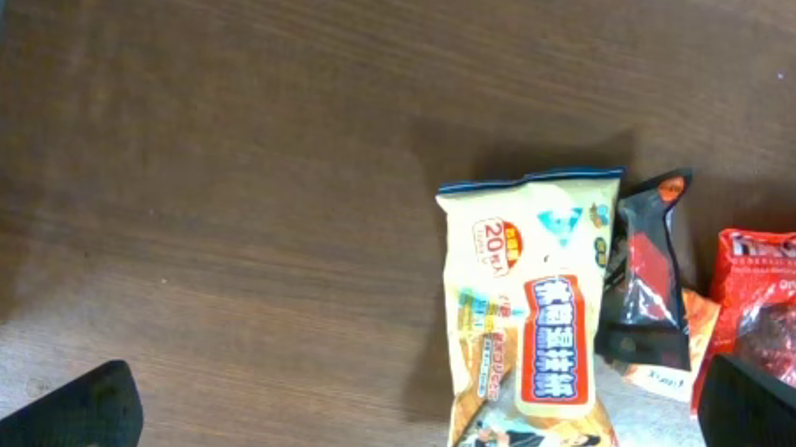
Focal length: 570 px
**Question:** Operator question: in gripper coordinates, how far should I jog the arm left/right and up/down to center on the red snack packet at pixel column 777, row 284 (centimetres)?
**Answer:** Right 24.9 centimetres, then down 16.4 centimetres

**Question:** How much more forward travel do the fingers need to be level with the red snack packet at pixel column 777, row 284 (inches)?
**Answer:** 10.2 inches

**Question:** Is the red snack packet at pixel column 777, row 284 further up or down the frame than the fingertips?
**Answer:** Up

